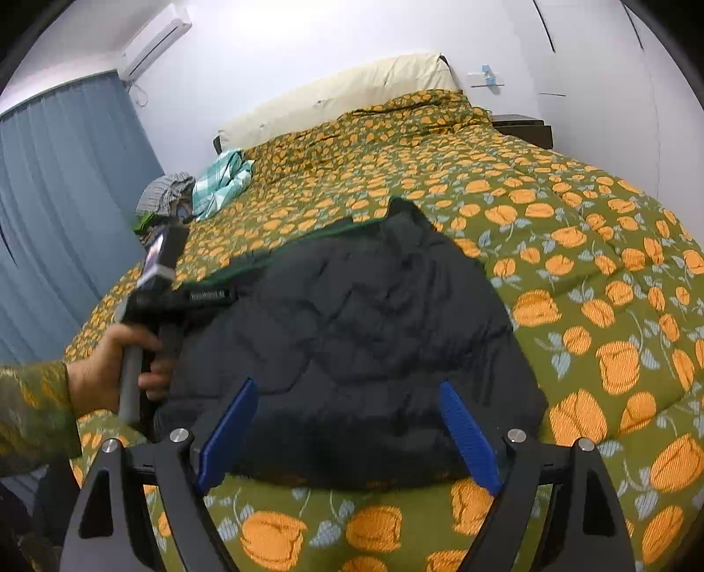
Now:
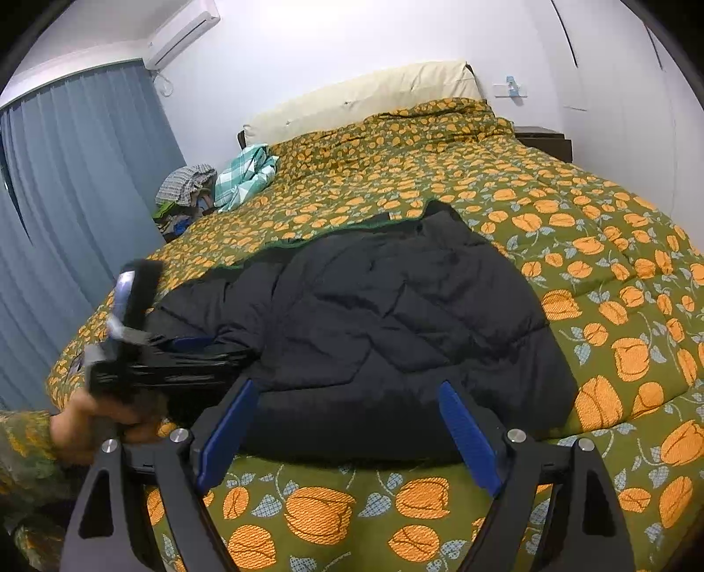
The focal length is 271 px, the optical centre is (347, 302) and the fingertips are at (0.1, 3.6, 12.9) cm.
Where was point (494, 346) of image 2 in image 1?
[444, 358]
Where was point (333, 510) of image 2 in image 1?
[285, 536]
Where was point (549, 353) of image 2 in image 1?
[509, 366]
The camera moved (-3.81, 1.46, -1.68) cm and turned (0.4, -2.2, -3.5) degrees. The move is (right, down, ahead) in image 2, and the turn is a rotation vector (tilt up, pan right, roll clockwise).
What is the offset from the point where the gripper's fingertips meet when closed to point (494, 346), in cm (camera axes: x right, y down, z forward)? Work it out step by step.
Match in image 1: (444, 358)
Lens distortion: too large to triangulate
Estimated depth ≈ 16.2 cm
Right of the camera ≈ 9.9 cm
Down from the camera ≈ 3.0 cm
From the fingertips = (right, down, depth) - fingertips = (9.9, 3.0, 16.2) - (0.1, 3.6, 12.9) = (9.8, -0.6, 3.3) cm
Between the fingers? no
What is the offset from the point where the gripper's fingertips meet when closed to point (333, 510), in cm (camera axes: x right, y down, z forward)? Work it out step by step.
Match in image 1: (285, 536)
Lens distortion: too large to triangulate
Estimated depth ≈ 14.9 cm
Right of the camera ≈ -1.0 cm
Down from the camera ≈ 14.6 cm
From the fingertips = (right, down, depth) - fingertips = (-1.0, 14.6, 14.9) - (0.1, 3.6, 12.9) = (-1.1, 11.0, 2.0) cm
Between the fingers? no
